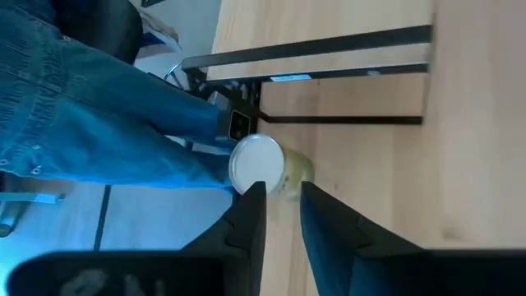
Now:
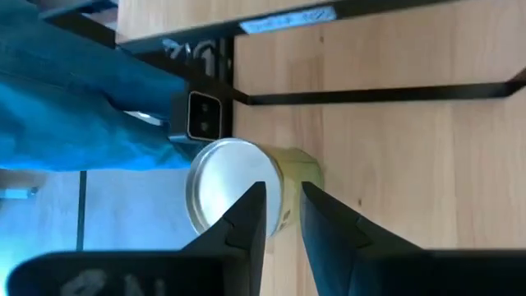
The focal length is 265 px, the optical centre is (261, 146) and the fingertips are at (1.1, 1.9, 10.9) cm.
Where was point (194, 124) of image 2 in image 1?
[232, 131]
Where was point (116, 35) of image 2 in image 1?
[206, 77]
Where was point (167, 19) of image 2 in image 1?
[235, 72]
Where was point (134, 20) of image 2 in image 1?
[217, 71]
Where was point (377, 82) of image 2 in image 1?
[351, 112]
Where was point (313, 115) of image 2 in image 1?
[310, 131]
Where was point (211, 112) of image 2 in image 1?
[243, 125]
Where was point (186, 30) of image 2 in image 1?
[244, 78]
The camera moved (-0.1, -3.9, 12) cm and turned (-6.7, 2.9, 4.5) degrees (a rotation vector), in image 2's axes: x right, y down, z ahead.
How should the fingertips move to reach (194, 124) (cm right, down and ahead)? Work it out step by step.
Same point in image 1: (232, 131)
Lens distortion: small
With the camera's turn undone = (232, 131) rotated by (6.7, -2.9, -4.5) degrees = (216, 102)
Shift in x = 216 − 194 = 22 px
Pixels from centre = 216 − 261 = -45 px
Depth = (focal length × move right − pixels from centre × move ahead) / shift = (265 × (-0.1) − (-45) × 12) / 22 = (-26.5 − (-540)) / 22 = 513.5 / 22 = 23.3 cm
Right of the camera = (x − centre x) × depth / focal length = (194 − 261) × 23.3 / 265 = -5.9 cm
Down from the camera = (y − centre y) × depth / focal length = (124 − 146) × 23.3 / 265 = -1.9 cm
From the fingertips = (right, down, depth) − fingertips = (-5.9, -1.9, 23.3) − (1.1, 1.9, 10.9) = (-7.0, -3.8, 12.4) cm
Between the fingers? no
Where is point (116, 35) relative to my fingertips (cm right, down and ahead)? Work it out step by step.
Same point in image 1: (206, 77)
Lens distortion: small
With the camera's turn undone = (206, 77) rotated by (6.7, -2.9, -4.5) degrees = (183, 47)
Shift in x = 183 − 116 = 67 px
Pixels from centre = 183 − 261 = -78 px
Depth = (focal length × move right − pixels from centre × move ahead) / shift = (265 × (-0.1) − (-78) × 12) / 67 = (-26.5 − (-936)) / 67 = 909.5 / 67 = 13.6 cm
Right of the camera ≈ -7.6 cm
Down from the camera ≈ -5.7 cm
From the fingertips = (right, down, depth) − fingertips = (-7.6, -5.7, 13.6) − (1.1, 1.9, 10.9) = (-8.7, -7.6, 2.7) cm
Between the fingers? no
